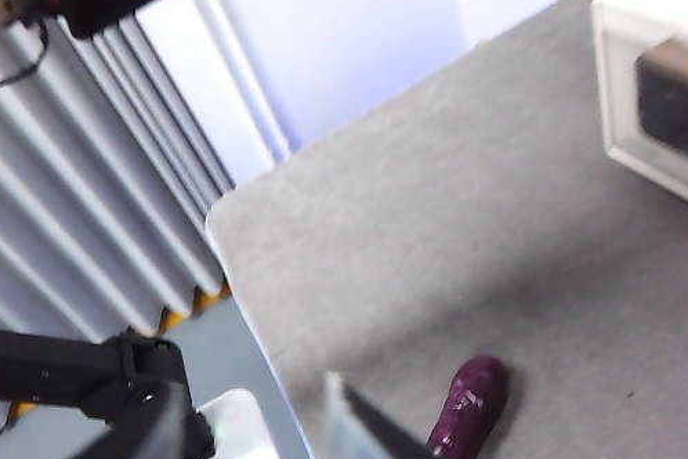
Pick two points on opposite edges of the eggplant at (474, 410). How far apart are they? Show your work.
Real size ≈ 4.4 cm
Endpoints: (447, 399), (498, 420)
Apparent size = √((498 − 447)² + (420 − 399)²) = 55 px
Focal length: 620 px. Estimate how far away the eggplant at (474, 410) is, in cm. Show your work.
Distance = focal length × real size ÷ apparent size = 620 × 4.4 ÷ 55 = 49.6 cm
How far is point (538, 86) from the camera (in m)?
0.791
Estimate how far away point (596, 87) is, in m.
0.745
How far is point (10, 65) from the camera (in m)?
1.354
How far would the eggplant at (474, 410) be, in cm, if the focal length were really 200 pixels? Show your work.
Distance = focal length × real size ÷ apparent size = 200 × 4.4 ÷ 55 = 16.0 cm
